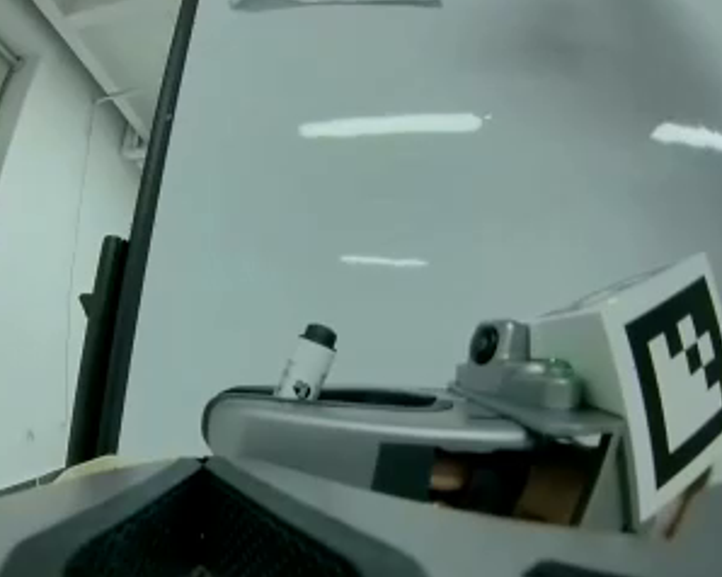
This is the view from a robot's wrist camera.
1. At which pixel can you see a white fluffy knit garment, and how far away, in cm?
I don't see any white fluffy knit garment in this image.
